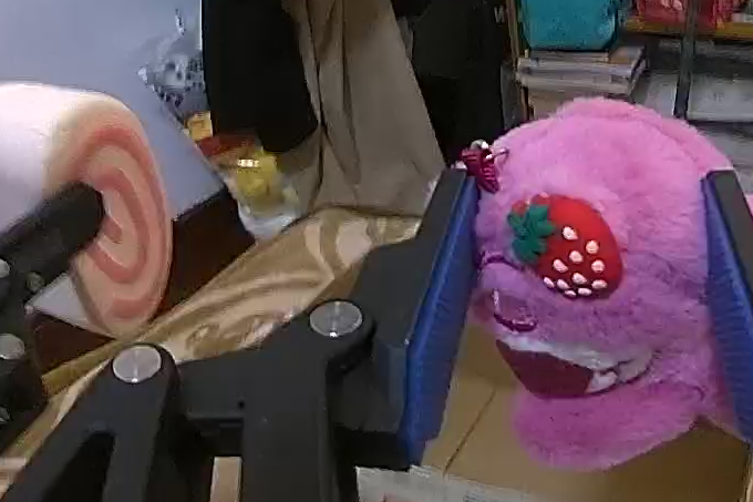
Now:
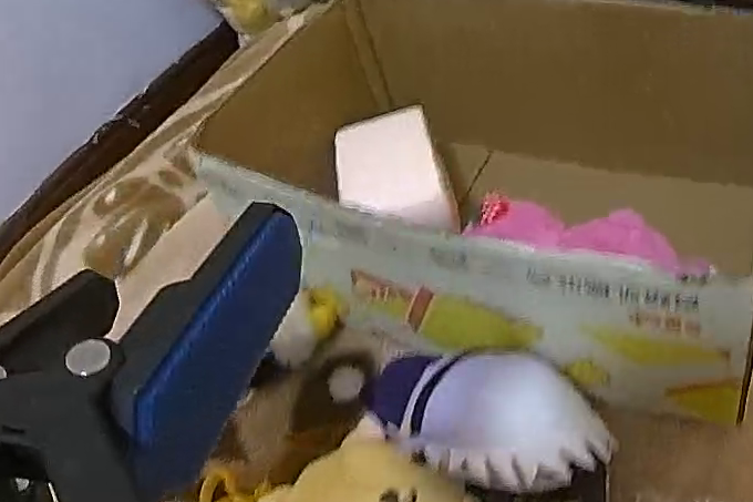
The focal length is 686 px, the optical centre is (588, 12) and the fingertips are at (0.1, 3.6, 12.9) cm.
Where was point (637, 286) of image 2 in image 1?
out of view
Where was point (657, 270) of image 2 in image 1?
out of view
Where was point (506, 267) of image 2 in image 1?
out of view
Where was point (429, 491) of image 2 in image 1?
out of view
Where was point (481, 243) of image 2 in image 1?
[510, 496]
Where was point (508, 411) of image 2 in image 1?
out of view
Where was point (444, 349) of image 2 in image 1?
out of view
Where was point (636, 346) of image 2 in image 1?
out of view
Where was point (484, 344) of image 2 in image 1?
out of view
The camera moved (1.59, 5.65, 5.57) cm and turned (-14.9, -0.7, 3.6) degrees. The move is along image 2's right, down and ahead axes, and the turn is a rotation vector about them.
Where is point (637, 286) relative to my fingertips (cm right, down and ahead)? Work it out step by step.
In image 1: out of view, so can't triangulate
Depth by eye ≈ 19.4 cm
Right of the camera ≈ 1.5 cm
Down from the camera ≈ 8.2 cm
Offset = (right, down, depth) - fingertips = (1.5, 8.2, 19.4) - (0.1, 3.6, 12.9) = (1.4, 4.6, 6.5) cm
Between the fingers? no
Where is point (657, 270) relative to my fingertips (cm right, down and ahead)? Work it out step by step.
In image 1: out of view, so can't triangulate
Depth by eye ≈ 18.7 cm
Right of the camera ≈ 2.0 cm
Down from the camera ≈ 7.4 cm
Offset = (right, down, depth) - fingertips = (2.0, 7.4, 18.7) - (0.1, 3.6, 12.9) = (1.9, 3.8, 5.8) cm
Between the fingers? no
